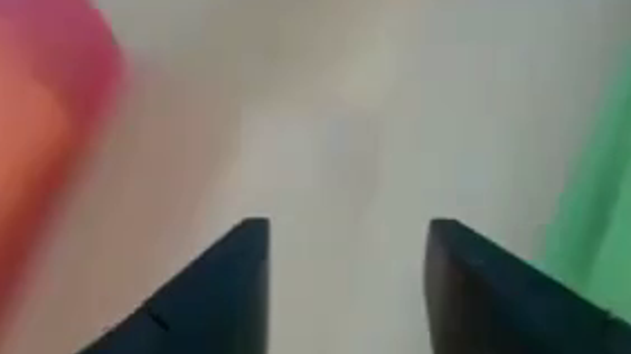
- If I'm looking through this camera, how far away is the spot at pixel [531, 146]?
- 7.6 inches
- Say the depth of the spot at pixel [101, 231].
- 8.9 inches
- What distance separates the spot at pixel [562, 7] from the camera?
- 8.3 inches
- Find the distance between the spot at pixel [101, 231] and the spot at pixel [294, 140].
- 2.7 inches
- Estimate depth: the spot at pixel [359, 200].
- 8.0 inches
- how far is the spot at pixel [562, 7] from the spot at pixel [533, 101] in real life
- 1.3 inches
